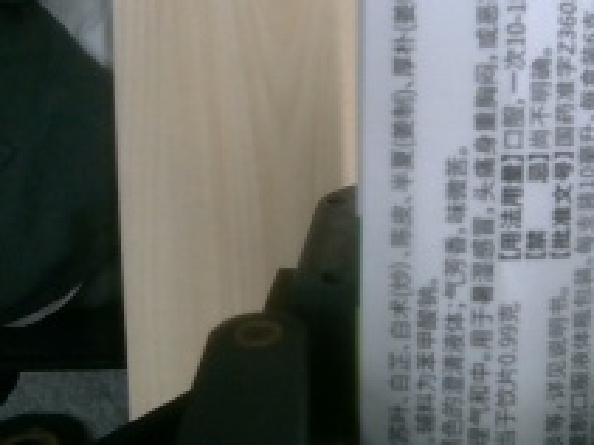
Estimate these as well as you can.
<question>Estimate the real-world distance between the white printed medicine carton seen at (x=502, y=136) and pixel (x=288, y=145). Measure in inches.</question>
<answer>7.1 inches</answer>
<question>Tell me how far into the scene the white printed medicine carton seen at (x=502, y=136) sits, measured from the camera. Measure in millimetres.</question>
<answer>62 millimetres</answer>
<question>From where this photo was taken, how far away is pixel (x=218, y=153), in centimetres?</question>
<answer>24.1 centimetres</answer>
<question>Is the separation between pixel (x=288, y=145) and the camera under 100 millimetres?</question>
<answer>nope</answer>
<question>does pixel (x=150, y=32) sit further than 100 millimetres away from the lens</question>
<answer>yep</answer>
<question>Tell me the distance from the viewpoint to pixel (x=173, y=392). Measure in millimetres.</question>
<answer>252 millimetres</answer>
